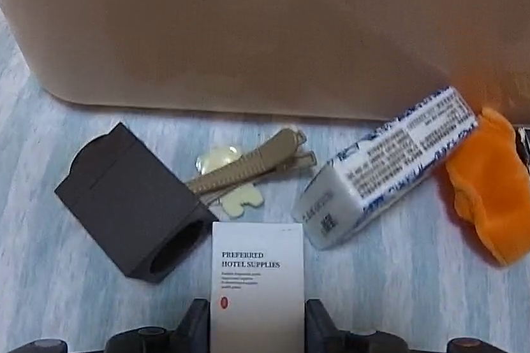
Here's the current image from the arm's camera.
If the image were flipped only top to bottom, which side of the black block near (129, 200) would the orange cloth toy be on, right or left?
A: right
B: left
A
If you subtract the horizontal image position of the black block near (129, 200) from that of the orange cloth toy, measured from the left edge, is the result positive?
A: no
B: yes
B
